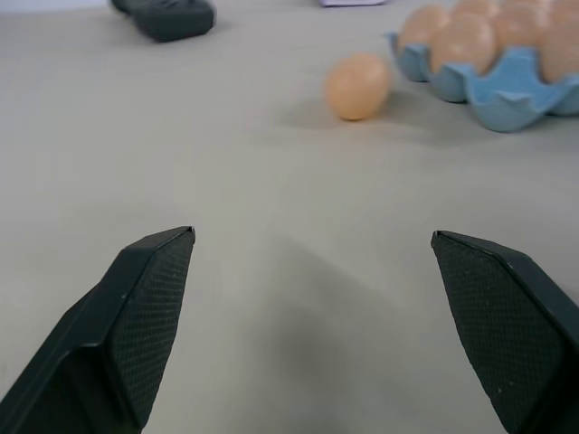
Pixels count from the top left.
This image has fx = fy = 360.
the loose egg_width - 4.3 cm
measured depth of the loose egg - 22.4 cm
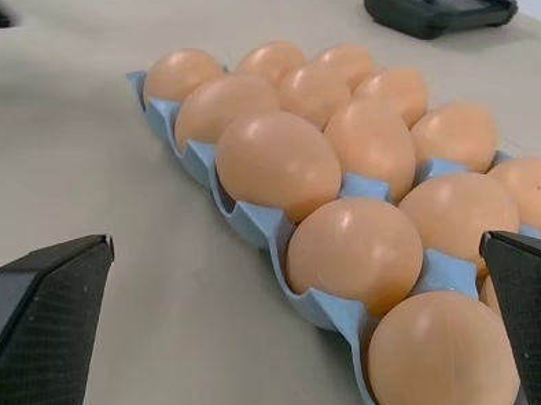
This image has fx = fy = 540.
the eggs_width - 4.4 cm
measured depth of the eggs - 17.7 cm
